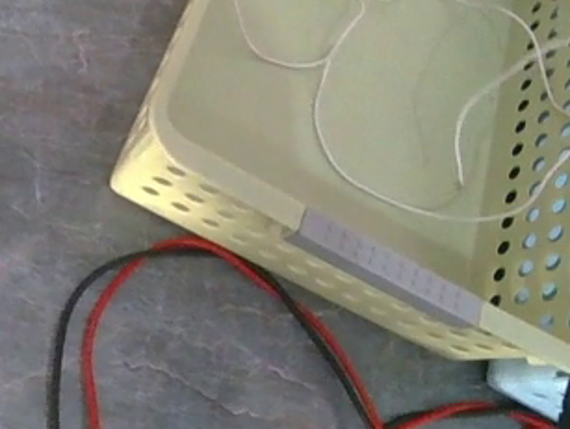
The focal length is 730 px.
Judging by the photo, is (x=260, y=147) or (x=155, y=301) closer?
(x=155, y=301)

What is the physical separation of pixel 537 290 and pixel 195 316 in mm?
156

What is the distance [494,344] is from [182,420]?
0.135 m

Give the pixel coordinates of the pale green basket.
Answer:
[216, 155]

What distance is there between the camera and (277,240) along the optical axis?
29.9 cm

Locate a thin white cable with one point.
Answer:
[401,90]

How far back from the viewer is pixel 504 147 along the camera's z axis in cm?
41.9

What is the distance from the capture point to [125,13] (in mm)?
341

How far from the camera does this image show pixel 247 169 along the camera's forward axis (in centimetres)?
34.7

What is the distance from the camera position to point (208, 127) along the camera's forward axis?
1.120 feet

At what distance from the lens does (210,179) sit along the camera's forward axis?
0.798 feet

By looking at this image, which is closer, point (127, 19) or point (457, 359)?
point (127, 19)

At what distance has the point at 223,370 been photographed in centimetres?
31.9

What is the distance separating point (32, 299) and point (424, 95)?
24.1 centimetres

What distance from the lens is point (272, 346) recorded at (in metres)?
0.333

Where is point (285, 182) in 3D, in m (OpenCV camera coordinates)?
(-0.001, -0.016, 0.355)

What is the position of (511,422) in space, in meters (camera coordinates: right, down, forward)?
(0.109, 0.100, 0.386)

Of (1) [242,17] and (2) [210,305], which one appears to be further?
(1) [242,17]

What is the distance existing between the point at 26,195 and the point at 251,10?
0.505ft
